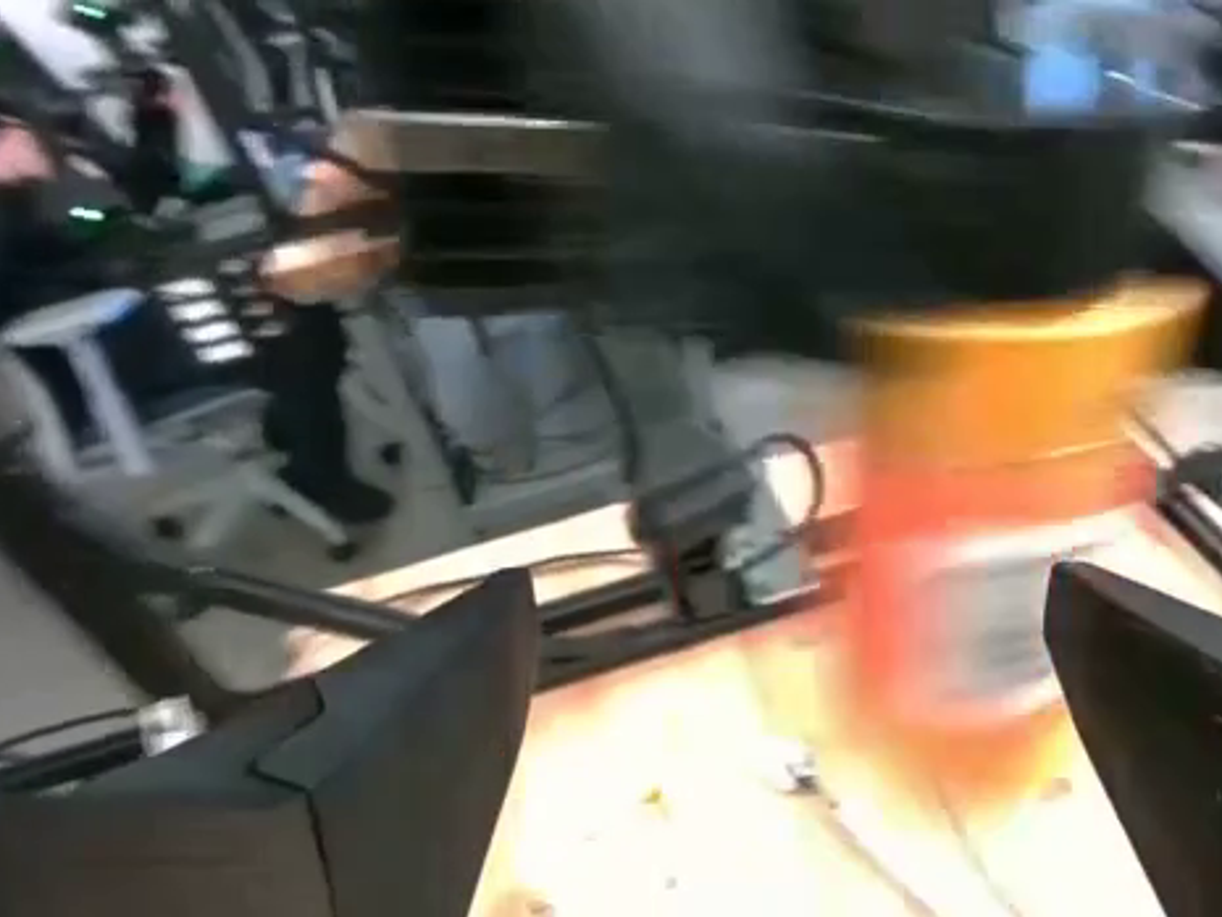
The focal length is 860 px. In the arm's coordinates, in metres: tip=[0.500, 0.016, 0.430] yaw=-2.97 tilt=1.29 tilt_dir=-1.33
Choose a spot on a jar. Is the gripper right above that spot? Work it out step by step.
Jar: pixel (1013, 526)
Going straight down, the gripper lands: below the picture
Error right in the picture ≈ 0.031 m
Error up in the picture ≈ 0.026 m
Picture right, in the arm's axes = (cos(yaw), sin(yaw)) = (cos(-2.97), sin(-2.97)) = (-0.985, -0.171)
Picture up, in the arm's axes = (-sin(yaw), cos(yaw)) = (0.171, -0.985)
Move = error right × picture right + error up × picture up = 0.031 × (-0.985, -0.171) + 0.026 × (0.171, -0.985) = (-0.026, -0.031) m
Goal = tip + move = (0.500, 0.016) + (-0.026, -0.031) = (0.474, -0.015) m
Length of the move = √((-0.026)² + (-0.031)²) = 0.040 m
Lined up (within 0.02 m)? 0.040 ≥ 0.02, so no
